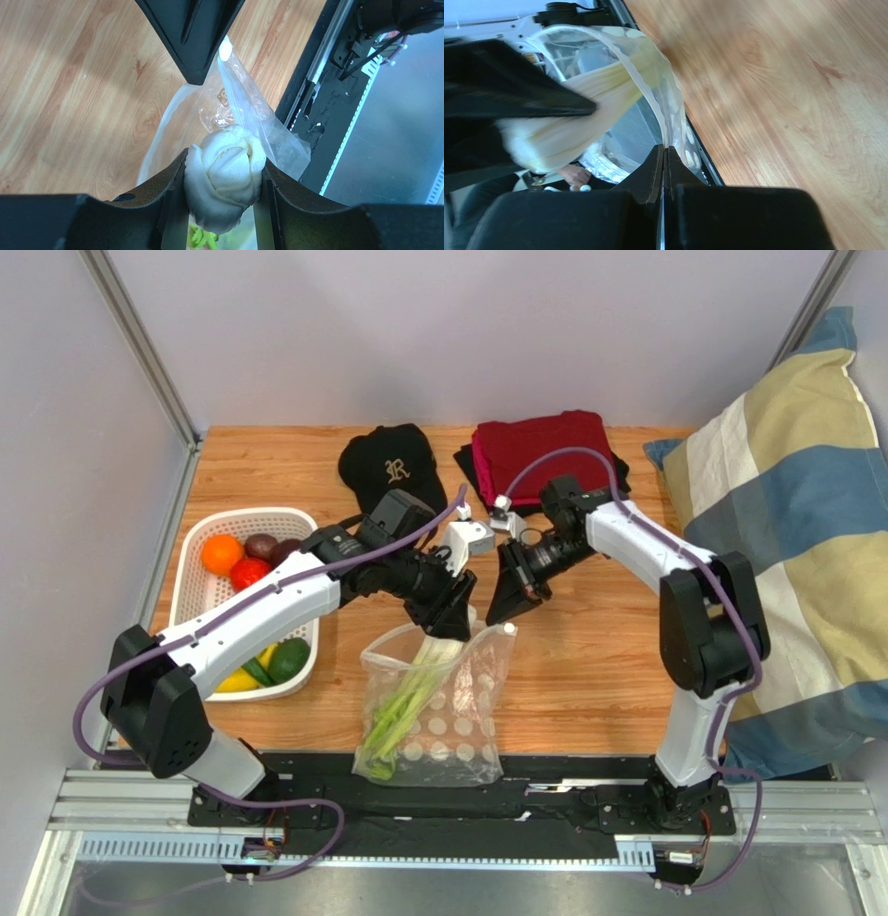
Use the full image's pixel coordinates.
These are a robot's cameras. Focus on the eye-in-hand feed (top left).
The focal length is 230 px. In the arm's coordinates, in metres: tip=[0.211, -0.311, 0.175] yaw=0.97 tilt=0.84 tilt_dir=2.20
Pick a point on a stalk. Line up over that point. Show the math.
Stalk: at (221, 192)
Going straight down, the gripper lands at: (182, 130)
Offset right in the picture ≈ -0.017 m (as if seen from straight overhead; perspective puts the point's pixel right of the landing spot)
Offset up in the picture ≈ -0.007 m
Picture right, in the arm's axes = (cos(yaw), sin(yaw)) = (cos(0.97), sin(0.97)) = (0.565, 0.825)
Picture up, in the arm's axes = (-sin(yaw), cos(yaw)) = (-0.825, 0.565)
Move = offset right × picture right + offset up × picture up = -0.017 × (0.565, 0.825) + (-0.007) × (-0.825, 0.565) = (-0.004, -0.018) m
Goal = tip + move = (0.211, -0.311) + (-0.004, -0.018) = (0.207, -0.329) m
Length of the move = √((-0.004)² + (-0.018)²) = 0.018 m
Lined up before the move (within 0.02 m)? 0.018 < 0.02, so yes
